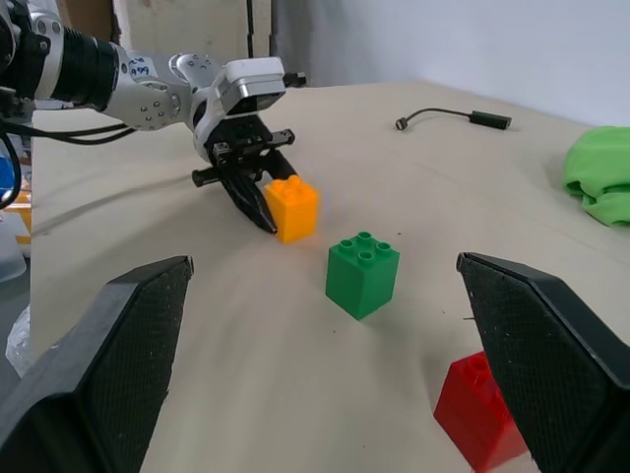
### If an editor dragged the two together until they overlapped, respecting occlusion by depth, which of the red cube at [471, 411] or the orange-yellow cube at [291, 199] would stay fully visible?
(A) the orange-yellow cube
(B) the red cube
(B) the red cube

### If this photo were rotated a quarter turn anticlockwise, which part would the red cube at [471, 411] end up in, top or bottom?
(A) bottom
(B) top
(B) top

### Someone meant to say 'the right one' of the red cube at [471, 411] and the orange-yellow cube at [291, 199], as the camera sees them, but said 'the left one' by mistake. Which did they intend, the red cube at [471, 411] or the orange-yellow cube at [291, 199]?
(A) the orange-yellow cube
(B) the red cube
(B) the red cube

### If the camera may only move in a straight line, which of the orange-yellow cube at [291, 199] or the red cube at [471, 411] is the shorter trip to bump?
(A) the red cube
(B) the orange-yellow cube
(A) the red cube

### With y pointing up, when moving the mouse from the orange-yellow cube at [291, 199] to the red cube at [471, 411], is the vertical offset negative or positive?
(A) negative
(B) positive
(A) negative

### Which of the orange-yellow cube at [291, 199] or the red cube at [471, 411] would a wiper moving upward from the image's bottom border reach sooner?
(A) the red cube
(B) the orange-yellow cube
(A) the red cube

